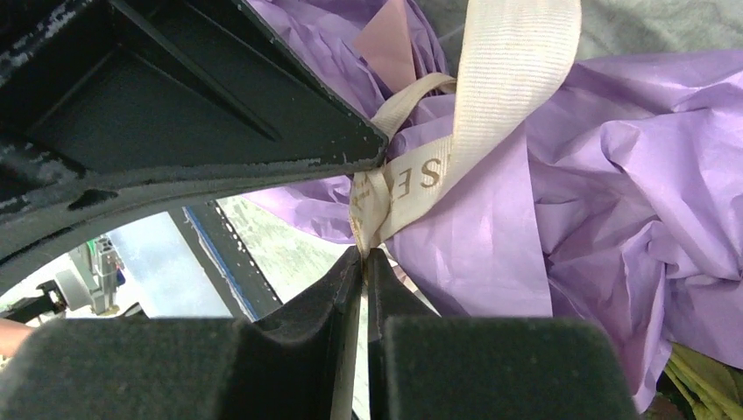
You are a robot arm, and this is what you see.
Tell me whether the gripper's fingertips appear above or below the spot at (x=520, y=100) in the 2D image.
below
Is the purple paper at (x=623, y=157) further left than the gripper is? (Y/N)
N
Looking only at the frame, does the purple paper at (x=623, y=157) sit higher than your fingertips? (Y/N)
Y
